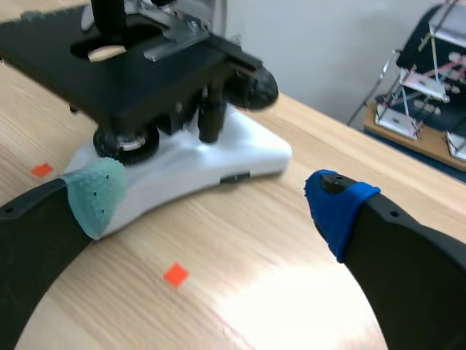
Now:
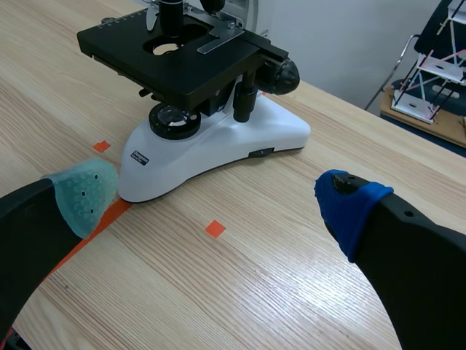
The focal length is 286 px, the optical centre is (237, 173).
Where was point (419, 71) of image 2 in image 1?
[401, 86]
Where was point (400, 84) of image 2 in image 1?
[383, 99]
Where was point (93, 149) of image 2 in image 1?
[31, 173]
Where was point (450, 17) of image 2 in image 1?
[432, 33]
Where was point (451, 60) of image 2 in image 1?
[433, 76]
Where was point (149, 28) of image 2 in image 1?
[84, 26]
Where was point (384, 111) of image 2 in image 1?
[367, 127]
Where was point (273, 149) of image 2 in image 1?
[249, 173]
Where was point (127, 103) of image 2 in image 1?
[80, 118]
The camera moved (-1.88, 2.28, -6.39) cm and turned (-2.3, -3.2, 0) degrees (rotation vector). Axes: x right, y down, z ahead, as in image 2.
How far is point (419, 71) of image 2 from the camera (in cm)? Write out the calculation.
Same point in image 1: (401, 86)
Lens distortion: small
With the camera's turn undone = (401, 86) rotated by (2.3, 3.2, 0) degrees = (425, 70)
Parallax in x = 425 - 419 = 6 px, too small to triangulate
Depth ≈ 97.1 cm
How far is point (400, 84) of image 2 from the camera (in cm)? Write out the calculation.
Same point in image 1: (383, 99)
Lens distortion: small
With the camera's turn undone = (383, 99) rotated by (2.3, 3.2, 0) degrees = (406, 84)
Parallax in x = 406 - 400 = 6 px, too small to triangulate
Depth ≈ 119.5 cm
